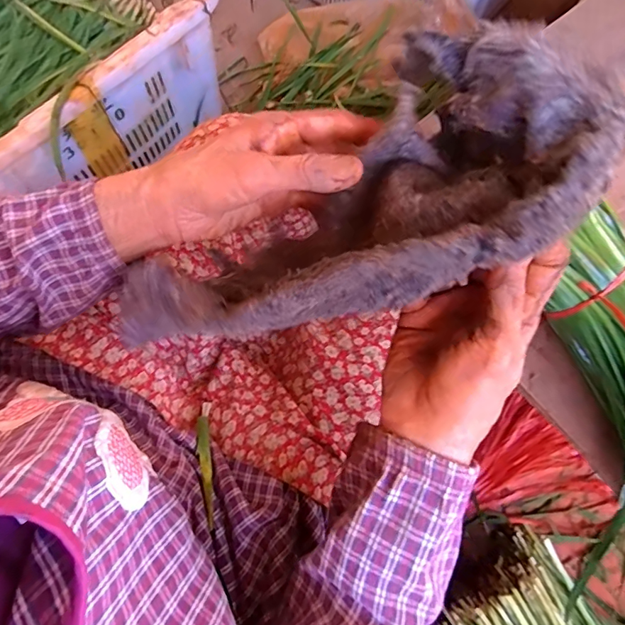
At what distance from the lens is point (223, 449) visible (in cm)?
37.7

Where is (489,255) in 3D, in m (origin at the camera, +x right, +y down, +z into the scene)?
(0.074, -0.024, 0.197)

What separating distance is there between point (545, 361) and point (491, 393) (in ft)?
0.717

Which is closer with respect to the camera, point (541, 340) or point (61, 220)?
point (61, 220)

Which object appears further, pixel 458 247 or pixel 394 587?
pixel 394 587

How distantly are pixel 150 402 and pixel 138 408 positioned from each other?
0.043ft

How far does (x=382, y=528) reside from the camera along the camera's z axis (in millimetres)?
238

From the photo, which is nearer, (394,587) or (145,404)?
(394,587)

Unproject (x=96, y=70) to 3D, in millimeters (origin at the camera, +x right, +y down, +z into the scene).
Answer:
(-242, -270, 486)

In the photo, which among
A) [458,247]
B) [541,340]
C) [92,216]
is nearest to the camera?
[458,247]

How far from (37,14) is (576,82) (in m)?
0.702

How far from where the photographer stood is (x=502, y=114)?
0.715 feet

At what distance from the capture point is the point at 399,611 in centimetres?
23.7

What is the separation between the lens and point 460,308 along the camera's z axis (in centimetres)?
26.4

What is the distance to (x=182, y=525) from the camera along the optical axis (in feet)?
0.870

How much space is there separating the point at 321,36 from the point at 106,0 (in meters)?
0.435

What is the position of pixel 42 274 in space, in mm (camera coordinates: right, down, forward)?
(-167, -23, 271)

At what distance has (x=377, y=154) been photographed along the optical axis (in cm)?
25.0

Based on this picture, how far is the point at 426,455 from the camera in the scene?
23.3 cm

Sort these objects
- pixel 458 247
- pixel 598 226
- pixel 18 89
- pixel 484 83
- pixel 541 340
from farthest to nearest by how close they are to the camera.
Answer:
pixel 18 89 → pixel 541 340 → pixel 598 226 → pixel 484 83 → pixel 458 247

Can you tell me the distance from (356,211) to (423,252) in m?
0.081

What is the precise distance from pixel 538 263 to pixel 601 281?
0.127 metres

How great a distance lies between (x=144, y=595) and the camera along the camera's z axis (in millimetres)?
210
